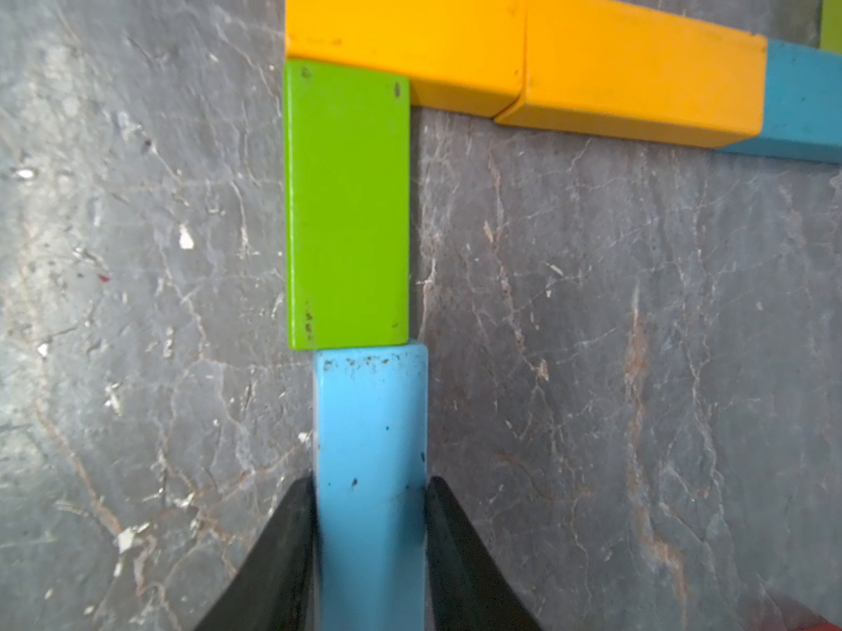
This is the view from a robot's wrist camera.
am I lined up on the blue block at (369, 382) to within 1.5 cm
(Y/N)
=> N.
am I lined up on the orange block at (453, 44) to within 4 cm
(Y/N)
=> N.
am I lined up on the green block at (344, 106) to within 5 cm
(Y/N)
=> N.
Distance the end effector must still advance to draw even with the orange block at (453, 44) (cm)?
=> 4.3 cm.
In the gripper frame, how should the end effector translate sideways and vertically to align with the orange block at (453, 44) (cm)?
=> Right 2.0 cm; up 10.3 cm.
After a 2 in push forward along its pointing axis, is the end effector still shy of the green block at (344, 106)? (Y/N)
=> N.
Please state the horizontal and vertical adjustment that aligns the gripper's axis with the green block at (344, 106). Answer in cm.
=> Left 0.7 cm; up 9.0 cm.
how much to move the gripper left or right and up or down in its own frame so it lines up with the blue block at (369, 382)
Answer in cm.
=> Left 0.1 cm; up 3.5 cm.
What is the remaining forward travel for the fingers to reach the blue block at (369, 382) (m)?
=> 0.005 m.
